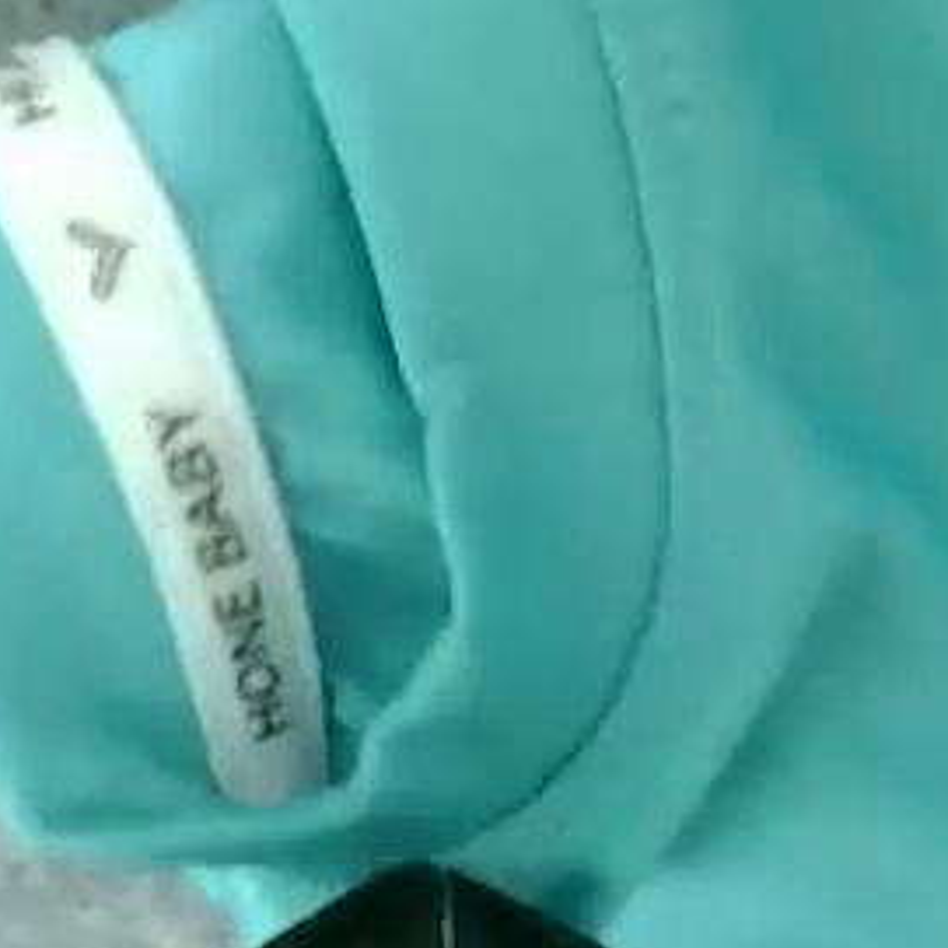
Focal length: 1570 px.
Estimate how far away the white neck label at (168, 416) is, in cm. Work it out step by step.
Real span ≈ 1.0 cm
Opposite edges: (104, 443), (243, 385)
Span in pixels = √((243 - 104)² + (443 - 385)²) = 151 px
Distance from the camera = focal length · real span / span in pixels = 1570 · 1.0 / 151 = 10.4 cm
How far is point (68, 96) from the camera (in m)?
0.105
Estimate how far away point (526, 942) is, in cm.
11.8
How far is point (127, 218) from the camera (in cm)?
10.5
